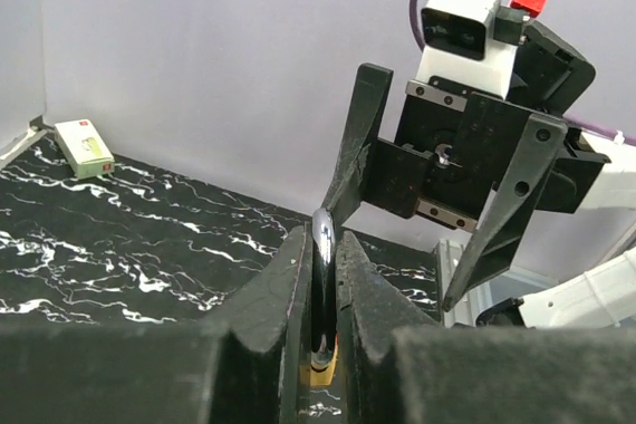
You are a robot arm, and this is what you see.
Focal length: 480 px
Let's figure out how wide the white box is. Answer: approx. 6.1 cm
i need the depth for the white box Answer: approx. 75.2 cm
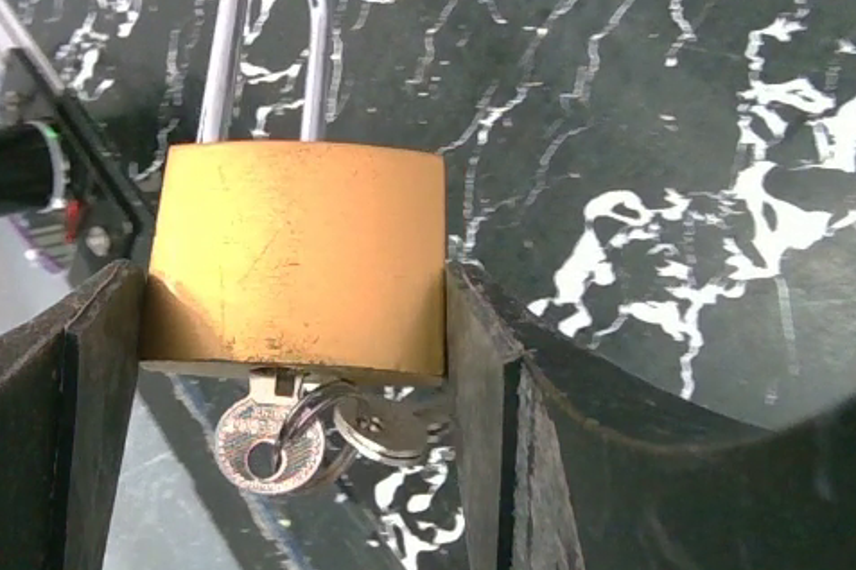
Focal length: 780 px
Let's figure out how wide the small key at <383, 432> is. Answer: approx. 1.3 cm
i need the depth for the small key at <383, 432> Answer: approx. 16.2 cm
